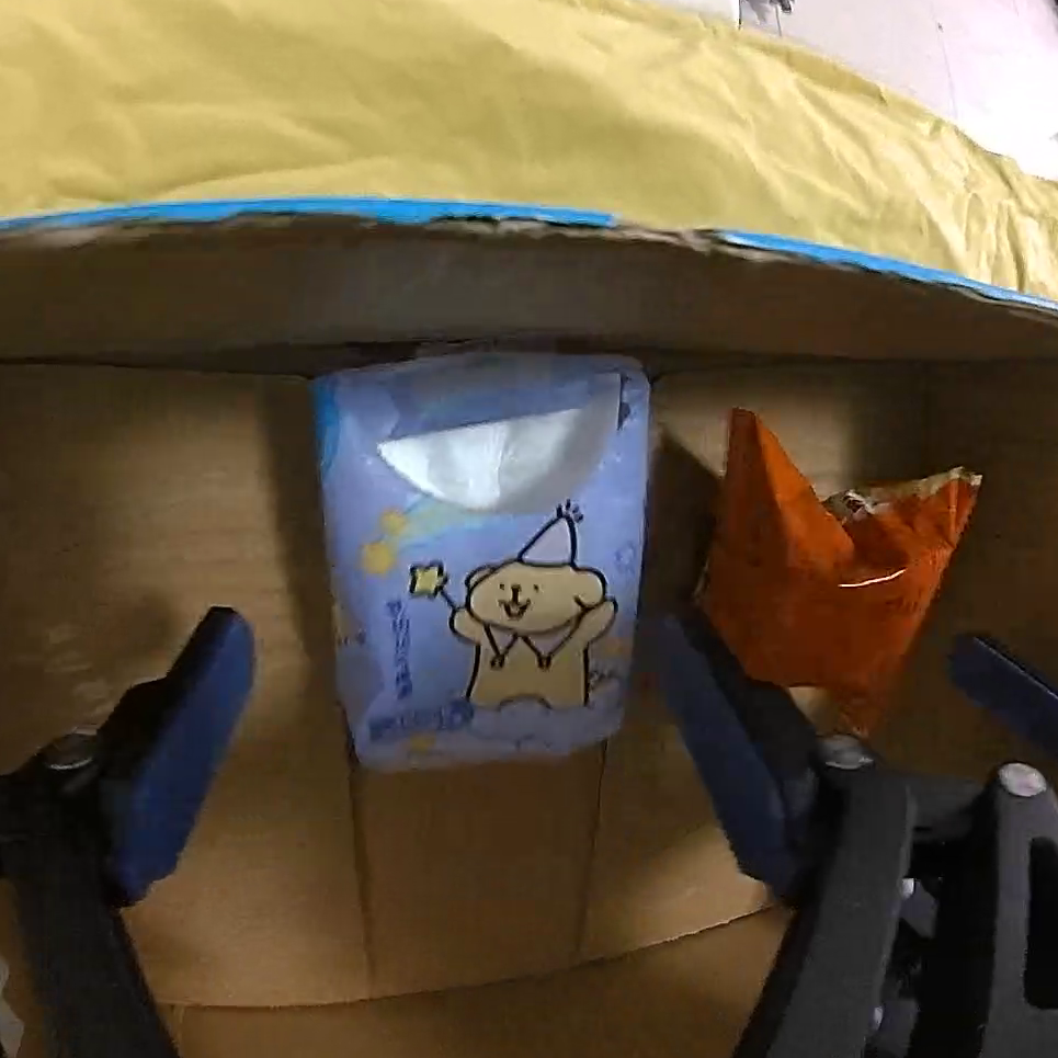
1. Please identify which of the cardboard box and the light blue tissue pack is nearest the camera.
the light blue tissue pack
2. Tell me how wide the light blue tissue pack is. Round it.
0.07 m
